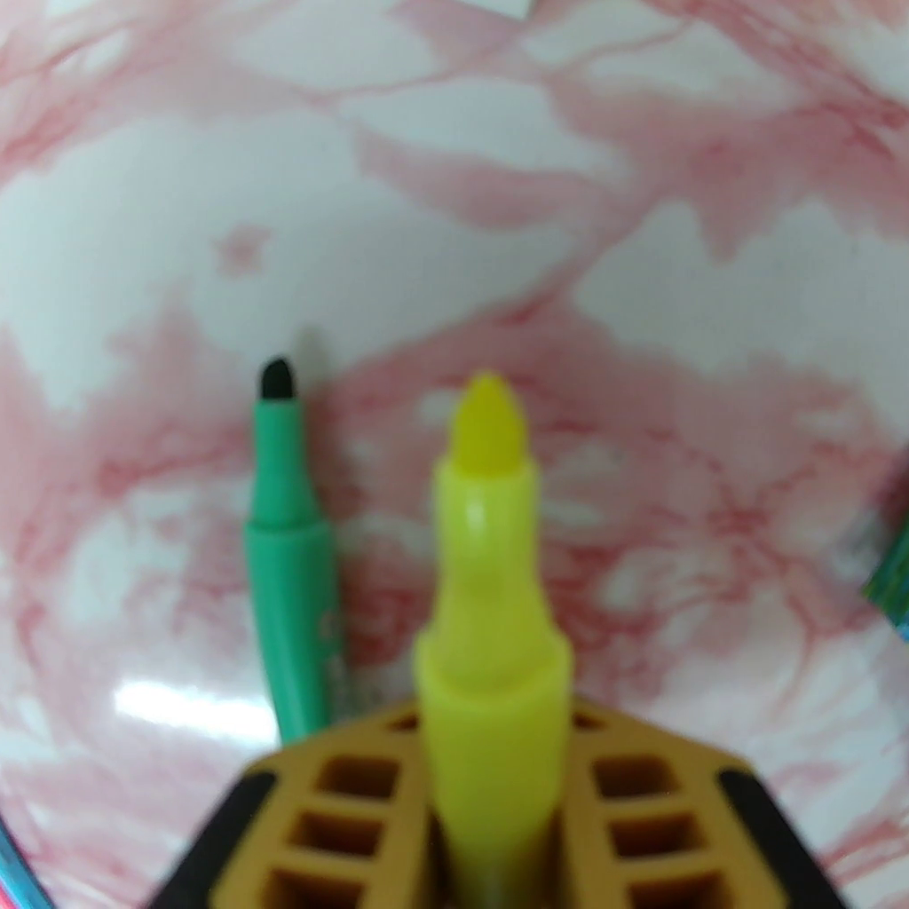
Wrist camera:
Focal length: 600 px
The yellow pen at column 493, row 660 lies roughly 4.7 cm from the fingertips.
Measured at the fingertips, my distance to the green pen at column 291, row 569 is 4.4 cm.
